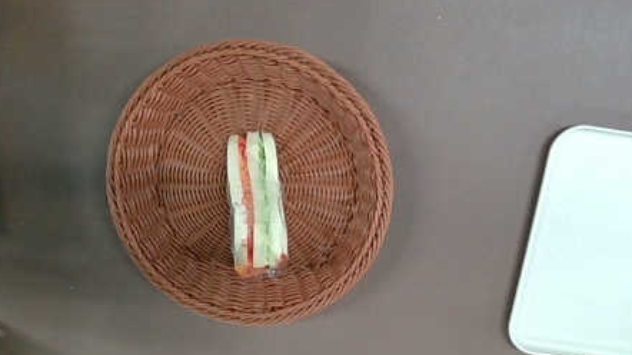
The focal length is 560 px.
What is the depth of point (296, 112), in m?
0.583
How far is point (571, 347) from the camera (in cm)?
64.3
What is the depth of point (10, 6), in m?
0.580
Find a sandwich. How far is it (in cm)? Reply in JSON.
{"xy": [256, 203], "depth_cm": 53.4}
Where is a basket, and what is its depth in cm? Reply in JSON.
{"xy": [162, 143], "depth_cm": 59.8}
